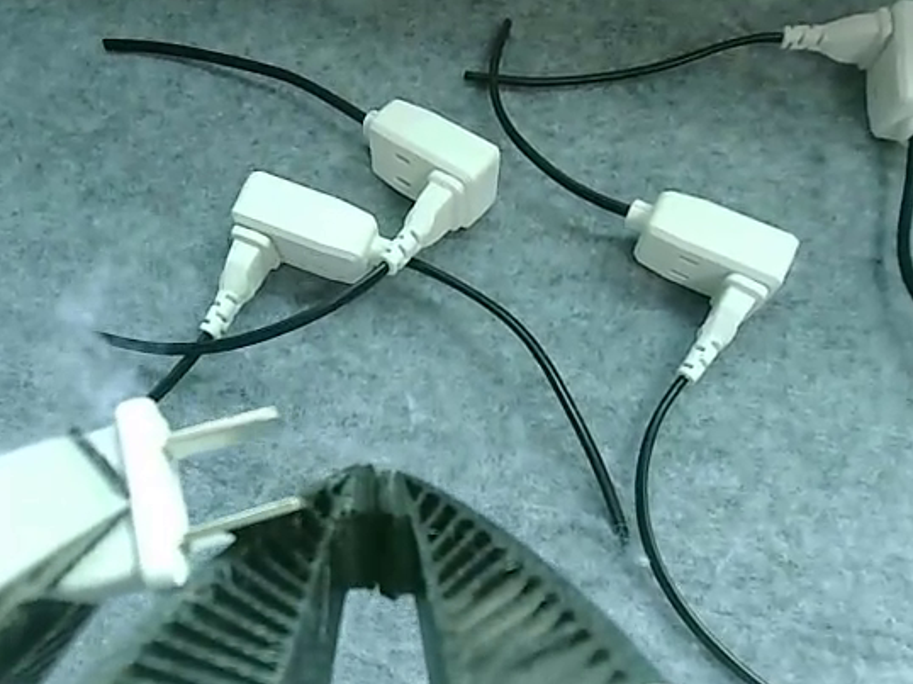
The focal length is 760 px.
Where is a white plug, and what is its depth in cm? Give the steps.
Position in the image: (701, 245)
Opposite edges: (630, 209), (749, 315)
Size in the image = √((749 − 630)² + (315 − 209)²) = 159 px
Physical size ≈ 5.5 cm
Depth = focal length × physical size / size in the image = 760 × 5.5 / 159 = 26.3 cm
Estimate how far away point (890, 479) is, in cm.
25.4
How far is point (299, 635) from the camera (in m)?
0.087
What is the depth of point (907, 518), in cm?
24.9
